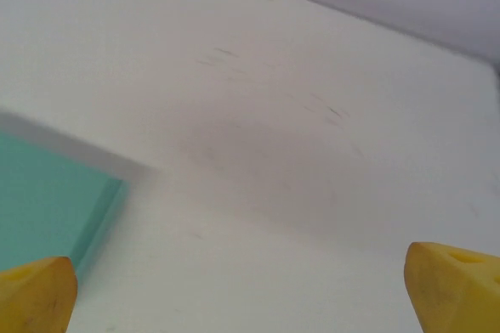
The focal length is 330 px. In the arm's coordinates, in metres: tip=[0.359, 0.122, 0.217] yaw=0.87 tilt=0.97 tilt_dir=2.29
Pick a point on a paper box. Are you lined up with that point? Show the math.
Paper box: at (23, 206)
Going straight down, the gripper lands at: (180, 300)
Offset right in the image ≈ -0.135 m
Offset up in the image ≈ 0.068 m
Image right, in the arm's axes = (cos(yaw), sin(yaw)) = (cos(0.87), sin(0.87)) = (0.645, 0.764)
Image up, in the arm's axes = (-sin(yaw), cos(yaw)) = (-0.764, 0.645)
Move = offset right × image right + offset up × image up = -0.135 × (0.645, 0.764) + 0.068 × (-0.764, 0.645) = (-0.139, -0.059) m
Goal = tip + move = (0.359, 0.122) + (-0.139, -0.059) = (0.220, 0.063) m
Distance to move = √((-0.139)² + (-0.059)²) = 0.151 m
Lined up (within 0.02 m)? 0.151 ≥ 0.02, so no
